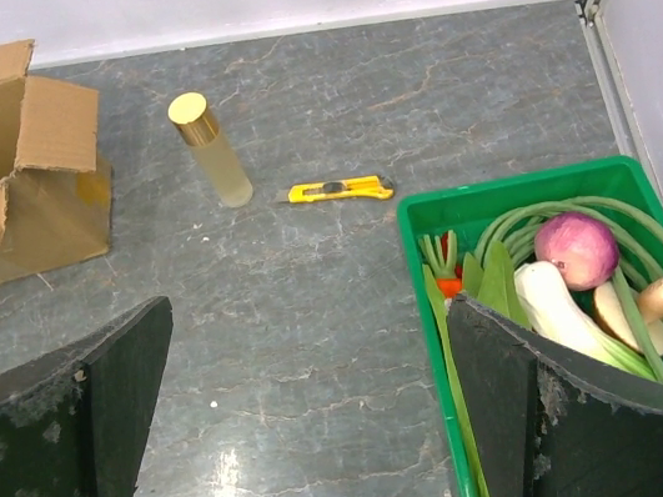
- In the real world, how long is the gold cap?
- 0.054m
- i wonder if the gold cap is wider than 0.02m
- Yes
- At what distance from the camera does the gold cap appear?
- 0.486m
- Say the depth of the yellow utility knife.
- 0.593m
